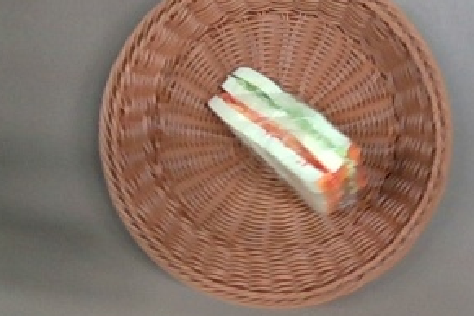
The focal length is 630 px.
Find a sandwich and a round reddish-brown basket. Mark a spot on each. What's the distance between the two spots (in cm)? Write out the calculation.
Sandwich: at (287, 139), depth ~ 47.9 cm
Round reddish-brown basket: at (168, 204), depth ~ 57.7 cm
Gap across the image ~ 11.7 cm
Depth gap = 57.7 - 47.9 = 9.8 cm
Total distance = sqrt(gap across the image**2 + depth gap**2) = sqrt(11.7**2 + 9.8**2) = 15.3 cm
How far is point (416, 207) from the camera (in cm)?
54.1
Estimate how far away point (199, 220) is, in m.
0.58
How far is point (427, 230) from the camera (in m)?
0.60
